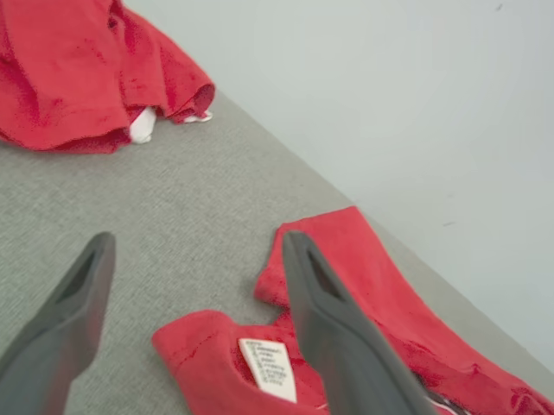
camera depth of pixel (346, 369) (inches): 3.0
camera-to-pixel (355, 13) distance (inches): 24.0
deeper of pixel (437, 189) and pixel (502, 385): pixel (437, 189)
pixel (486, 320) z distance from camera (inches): 17.3
